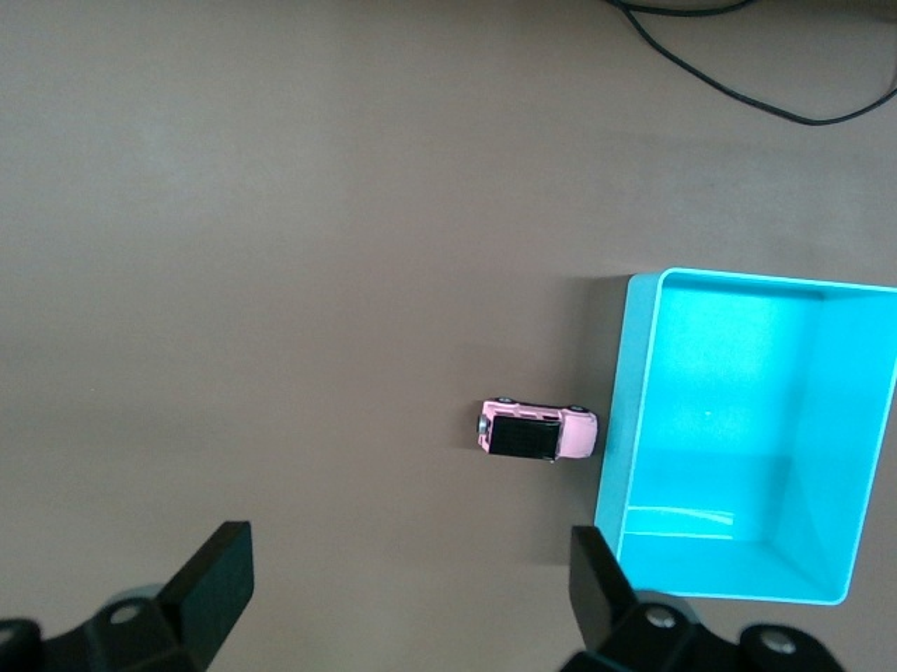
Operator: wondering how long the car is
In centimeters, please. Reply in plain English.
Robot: Judging from the image, the car is about 12.8 centimeters long.
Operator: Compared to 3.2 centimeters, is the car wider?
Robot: yes
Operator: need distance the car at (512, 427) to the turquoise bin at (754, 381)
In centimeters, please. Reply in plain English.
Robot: The vector from the car at (512, 427) to the turquoise bin at (754, 381) has a length of 28.4 centimeters.
